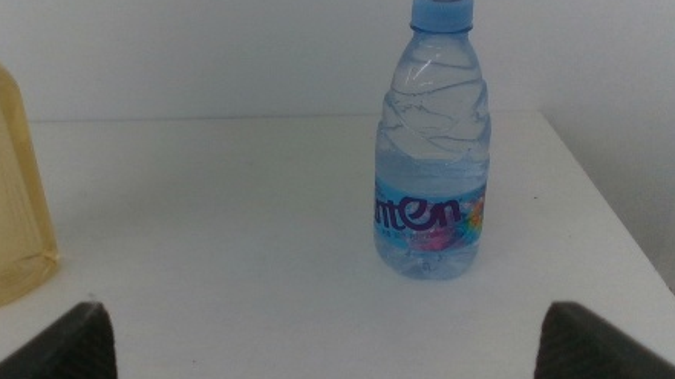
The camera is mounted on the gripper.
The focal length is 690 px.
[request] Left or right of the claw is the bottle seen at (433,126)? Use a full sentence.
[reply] For alignment with the bottle seen at (433,126), the direction of travel is right.
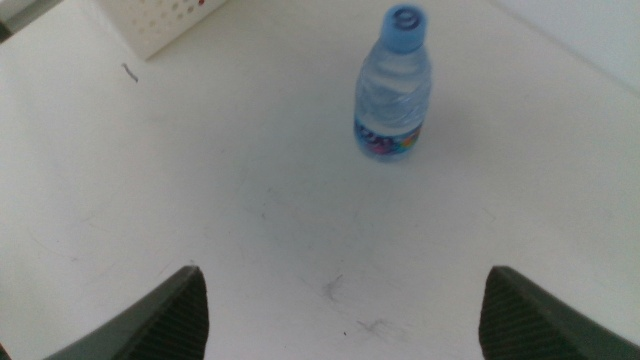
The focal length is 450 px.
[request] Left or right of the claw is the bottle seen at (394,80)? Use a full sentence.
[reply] For alignment with the bottle seen at (394,80), the direction of travel is right.
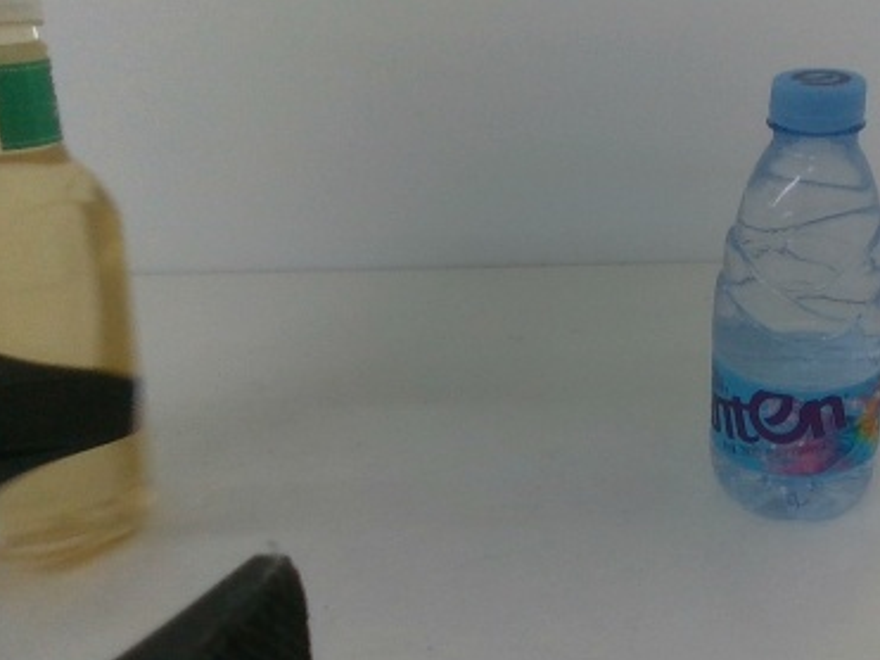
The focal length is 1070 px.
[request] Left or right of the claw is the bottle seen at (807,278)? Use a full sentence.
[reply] For alignment with the bottle seen at (807,278), the direction of travel is right.
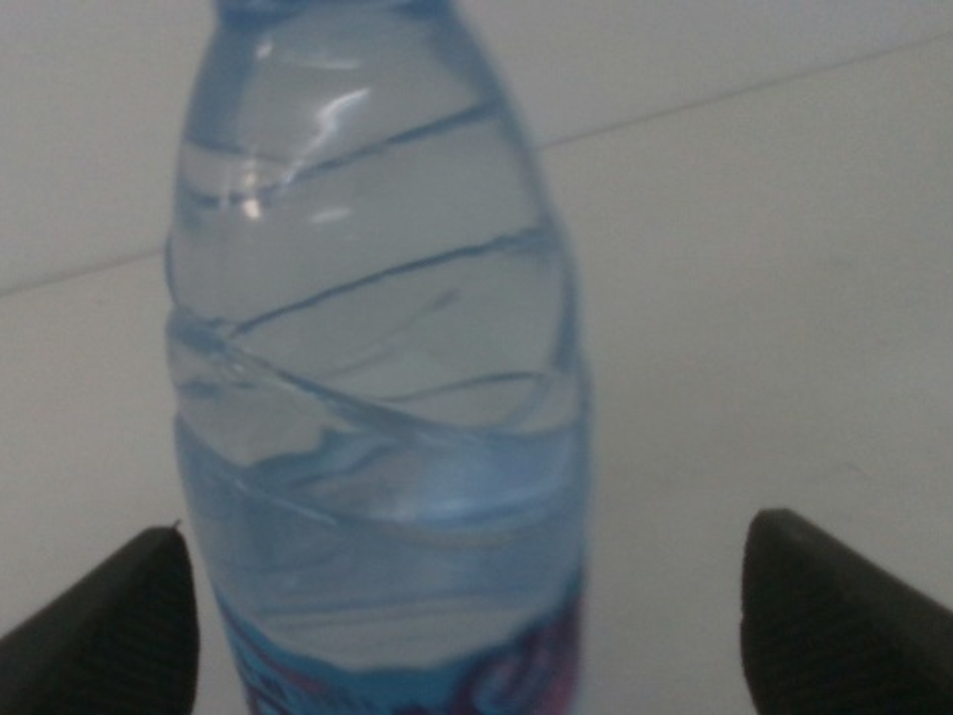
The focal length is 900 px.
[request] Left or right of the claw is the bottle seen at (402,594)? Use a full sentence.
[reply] For alignment with the bottle seen at (402,594), the direction of travel is left.
